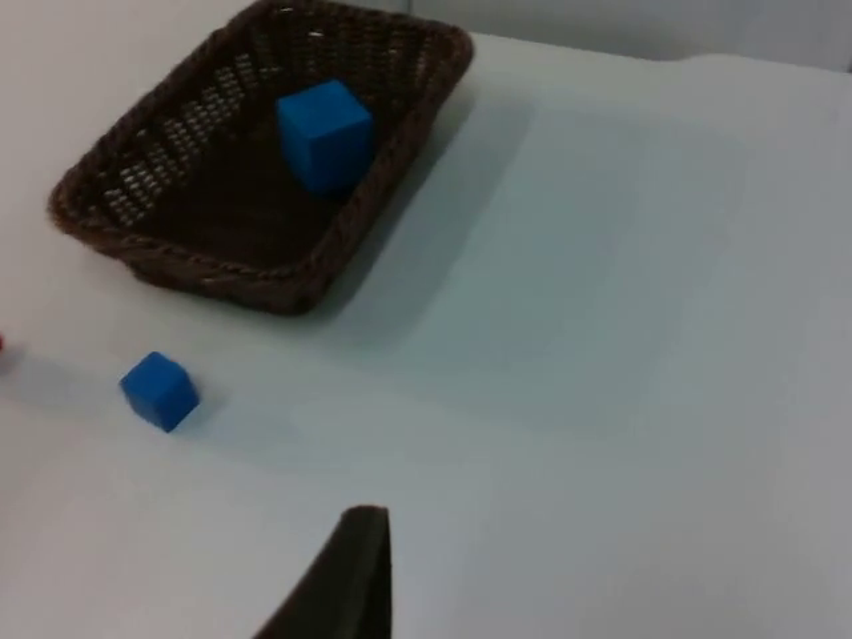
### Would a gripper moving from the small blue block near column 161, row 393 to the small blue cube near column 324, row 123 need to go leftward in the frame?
No.

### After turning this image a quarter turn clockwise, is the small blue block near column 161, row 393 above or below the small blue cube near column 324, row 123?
Above.

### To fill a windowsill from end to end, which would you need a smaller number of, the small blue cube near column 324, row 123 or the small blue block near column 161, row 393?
The small blue cube.

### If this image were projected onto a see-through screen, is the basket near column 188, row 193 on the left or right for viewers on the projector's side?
Left.

